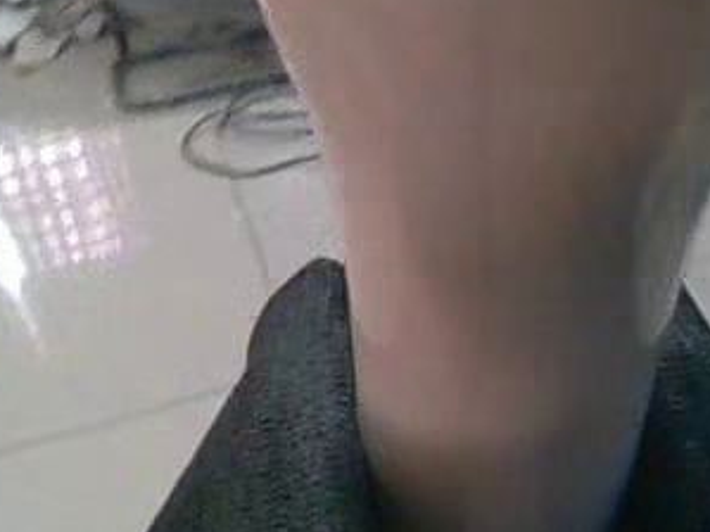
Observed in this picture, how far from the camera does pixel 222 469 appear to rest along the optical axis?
2.58 inches

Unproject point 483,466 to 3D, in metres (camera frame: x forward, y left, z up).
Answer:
(0.061, -0.008, -0.013)

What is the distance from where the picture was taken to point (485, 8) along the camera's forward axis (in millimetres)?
53

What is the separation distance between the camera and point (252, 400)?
69 millimetres

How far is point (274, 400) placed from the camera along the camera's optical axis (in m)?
0.067

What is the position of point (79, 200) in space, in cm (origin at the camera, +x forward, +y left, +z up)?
(145.9, 40.8, 9.6)

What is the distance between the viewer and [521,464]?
0.198ft

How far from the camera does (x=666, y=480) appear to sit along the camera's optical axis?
6.6cm

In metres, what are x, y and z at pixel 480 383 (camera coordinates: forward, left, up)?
(0.058, -0.007, -0.007)

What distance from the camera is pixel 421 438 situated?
0.203 ft

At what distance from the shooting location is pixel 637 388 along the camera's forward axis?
6.0 cm

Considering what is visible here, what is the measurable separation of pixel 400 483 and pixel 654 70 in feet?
0.102

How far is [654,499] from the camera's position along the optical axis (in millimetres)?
67
